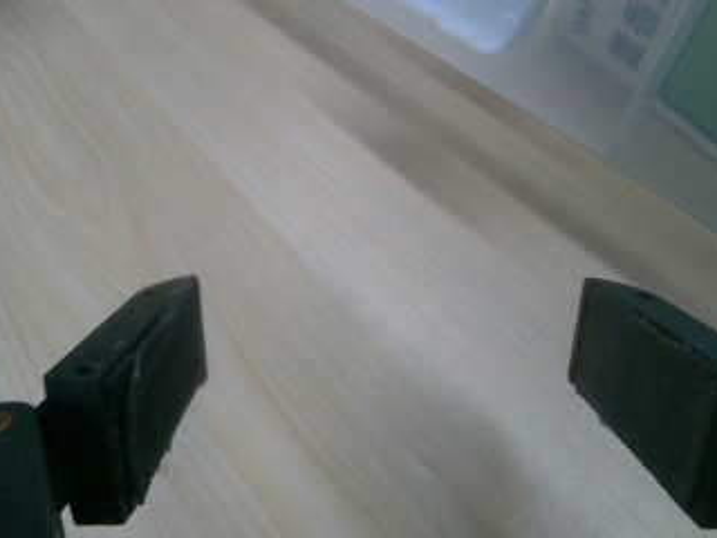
Q: What distance is the point at column 491, row 135 from the camera at?
A: 19.0 centimeters
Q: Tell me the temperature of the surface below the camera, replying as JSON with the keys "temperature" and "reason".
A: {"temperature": null, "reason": "The surface's temperature can't be told from a photo."}
Q: Estimate the real-world distance between the point at column 666, row 218 and the point at column 110, row 460.
A: 17.7 centimeters
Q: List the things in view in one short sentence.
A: There are two dark gripper fingers, a light wood-grain surface, and a translucent container with a printed white label or panel and something green.
Q: Say which is more distant from the camera: the point at column 382, row 54 or the point located at column 653, row 124.
A: The point at column 382, row 54
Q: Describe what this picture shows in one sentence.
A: Two dark gripper fingers reach over a light wood-grain surface, with part of a translucent plastic container at the top right.
Q: Give an estimate of the distance between the point located at column 653, row 124 and the point at column 382, row 54.
A: 11.3 centimeters
